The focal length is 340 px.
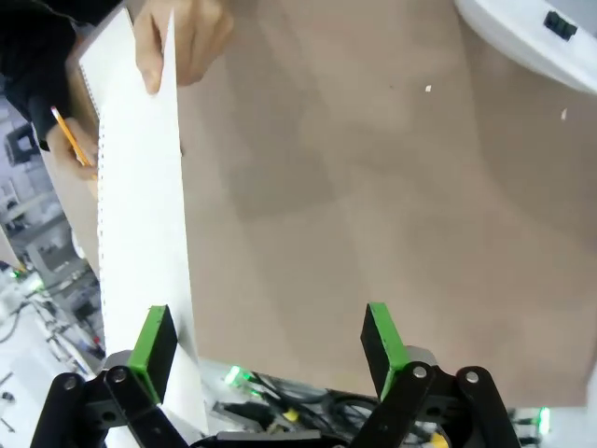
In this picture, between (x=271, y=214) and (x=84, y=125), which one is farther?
(x=84, y=125)

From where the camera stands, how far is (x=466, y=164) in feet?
0.796

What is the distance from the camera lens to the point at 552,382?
28.6 cm

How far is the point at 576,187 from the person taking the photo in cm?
20.2

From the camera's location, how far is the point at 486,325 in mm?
300

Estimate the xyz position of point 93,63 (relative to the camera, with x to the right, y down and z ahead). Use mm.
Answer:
(-291, -238, 376)

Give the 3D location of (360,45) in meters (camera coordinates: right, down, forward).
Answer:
(0.048, -0.146, 0.235)

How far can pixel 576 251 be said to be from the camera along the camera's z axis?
0.728 ft

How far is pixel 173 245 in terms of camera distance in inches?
5.85

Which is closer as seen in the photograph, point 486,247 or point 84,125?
point 486,247

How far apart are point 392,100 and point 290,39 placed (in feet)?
0.331

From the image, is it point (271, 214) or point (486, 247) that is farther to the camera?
point (271, 214)

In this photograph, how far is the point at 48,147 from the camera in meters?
0.432

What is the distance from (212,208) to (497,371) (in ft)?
1.277

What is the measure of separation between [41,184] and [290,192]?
6.931ft

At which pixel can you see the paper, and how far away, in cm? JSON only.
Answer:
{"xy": [141, 215], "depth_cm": 19.0}

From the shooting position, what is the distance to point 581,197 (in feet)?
0.664

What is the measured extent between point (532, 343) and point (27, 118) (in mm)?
783
